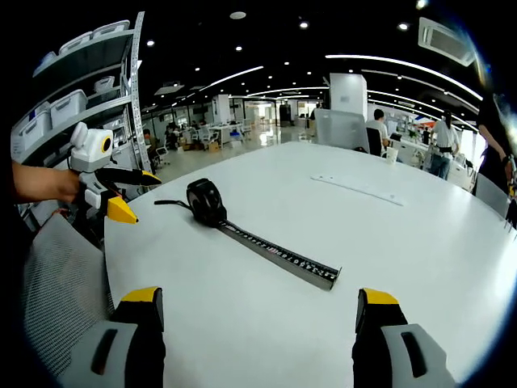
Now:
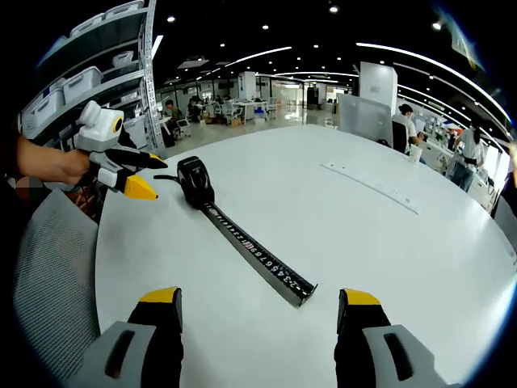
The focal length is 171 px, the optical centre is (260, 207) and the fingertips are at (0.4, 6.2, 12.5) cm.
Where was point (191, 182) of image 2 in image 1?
[206, 202]
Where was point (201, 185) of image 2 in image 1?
[215, 204]
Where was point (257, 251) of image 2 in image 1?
[282, 254]
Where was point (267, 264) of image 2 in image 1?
[295, 262]
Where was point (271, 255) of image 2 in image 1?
[295, 255]
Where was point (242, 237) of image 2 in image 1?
[265, 245]
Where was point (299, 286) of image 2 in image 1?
[326, 272]
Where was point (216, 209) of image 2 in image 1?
[232, 225]
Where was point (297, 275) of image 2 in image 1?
[322, 265]
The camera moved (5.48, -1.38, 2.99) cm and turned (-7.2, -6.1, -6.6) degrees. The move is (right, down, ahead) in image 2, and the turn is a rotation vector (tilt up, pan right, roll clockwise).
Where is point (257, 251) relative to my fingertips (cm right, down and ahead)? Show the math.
In image 1: (282, 254)
Lens distortion: small
With the camera's turn undone = (282, 254) rotated by (7.2, 6.1, 6.6) degrees = (296, 235)
Shift in x = 296 - 257 = 39 px
Pixels from centre = 296 - 260 = 36 px
Depth = (focal length * move right - pixels from centre * move ahead) / shift = (171 * 5.48 - 36 * 2.99) / 39 = (937.08 - 107.64) / 39 = 829.44 / 39 = 21.3 cm
Right of the camera ~ -0.4 cm
Down from the camera ~ 5.7 cm
From the fingertips = (right, down, depth) - fingertips = (-0.4, 5.7, 21.3) - (0.4, 6.2, 12.5) = (-0.8, -0.5, 8.8) cm
Would the fingertips close on that exact spot? no
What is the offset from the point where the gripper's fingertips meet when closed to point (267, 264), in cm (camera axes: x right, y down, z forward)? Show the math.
In image 1: (295, 262)
Lens distortion: small
With the camera's turn undone = (295, 262) rotated by (7.2, 6.1, 6.6) degrees = (308, 245)
Shift in x = 308 - 267 = 41 px
Pixels from centre = 308 - 260 = 48 px
Depth = (focal length * move right - pixels from centre * move ahead) / shift = (171 * 5.48 - 48 * 2.99) / 41 = (937.08 - 143.52) / 41 = 793.56 / 41 = 19.4 cm
Right of the camera ~ 0.8 cm
Down from the camera ~ 6.8 cm
From the fingertips = (right, down, depth) - fingertips = (0.8, 6.8, 19.4) - (0.4, 6.2, 12.5) = (0.4, 0.6, 6.9) cm
Would the fingertips close on that exact spot? no
